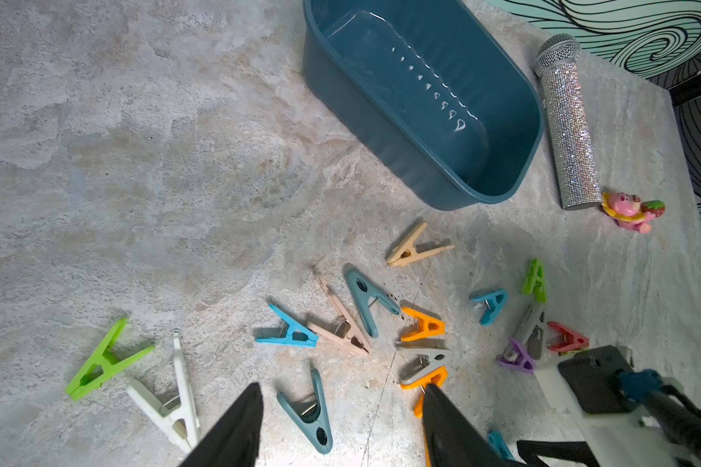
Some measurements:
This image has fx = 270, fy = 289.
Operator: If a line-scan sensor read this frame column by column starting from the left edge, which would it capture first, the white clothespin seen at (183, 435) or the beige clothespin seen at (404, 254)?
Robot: the white clothespin
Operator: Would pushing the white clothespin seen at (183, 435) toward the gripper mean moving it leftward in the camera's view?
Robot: no
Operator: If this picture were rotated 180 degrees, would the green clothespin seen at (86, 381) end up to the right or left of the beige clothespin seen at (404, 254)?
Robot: right
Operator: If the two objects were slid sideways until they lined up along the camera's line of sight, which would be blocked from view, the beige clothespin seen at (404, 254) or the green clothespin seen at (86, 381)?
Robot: the beige clothespin
